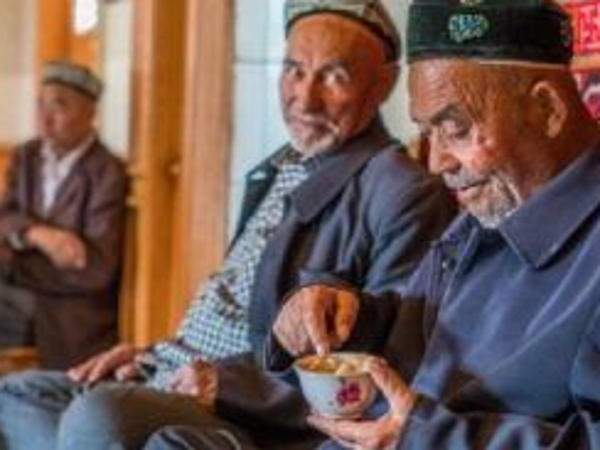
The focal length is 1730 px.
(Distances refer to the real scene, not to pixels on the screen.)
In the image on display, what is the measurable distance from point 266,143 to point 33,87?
2.64m

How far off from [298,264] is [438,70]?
3.43 ft

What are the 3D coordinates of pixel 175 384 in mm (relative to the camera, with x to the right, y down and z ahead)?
(-243, 313, 3377)

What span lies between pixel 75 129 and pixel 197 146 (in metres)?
0.81

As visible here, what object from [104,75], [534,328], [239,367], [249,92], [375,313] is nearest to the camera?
[534,328]

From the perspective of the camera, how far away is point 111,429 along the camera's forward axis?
10.6 ft

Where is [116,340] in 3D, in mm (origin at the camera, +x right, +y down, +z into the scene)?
(-594, 374, 5580)

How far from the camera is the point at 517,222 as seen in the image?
2311 millimetres

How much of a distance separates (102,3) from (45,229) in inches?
47.1

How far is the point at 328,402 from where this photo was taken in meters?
2.23

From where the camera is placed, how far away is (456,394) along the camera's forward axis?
91.0 inches

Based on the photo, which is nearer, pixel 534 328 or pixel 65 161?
pixel 534 328

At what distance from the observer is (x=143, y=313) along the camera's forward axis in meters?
5.30

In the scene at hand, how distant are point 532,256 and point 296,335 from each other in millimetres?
610

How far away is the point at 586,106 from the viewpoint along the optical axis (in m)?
2.63

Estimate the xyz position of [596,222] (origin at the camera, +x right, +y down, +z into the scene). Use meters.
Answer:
(0.38, 0.00, 2.27)

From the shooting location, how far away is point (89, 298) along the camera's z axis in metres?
5.51

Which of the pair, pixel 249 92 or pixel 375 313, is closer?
pixel 375 313

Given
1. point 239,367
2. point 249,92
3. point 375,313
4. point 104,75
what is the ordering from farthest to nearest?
point 104,75
point 249,92
point 239,367
point 375,313

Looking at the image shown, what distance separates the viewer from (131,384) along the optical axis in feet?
11.4

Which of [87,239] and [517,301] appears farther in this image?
[87,239]

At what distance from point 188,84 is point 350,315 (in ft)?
7.62

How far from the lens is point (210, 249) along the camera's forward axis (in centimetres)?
494
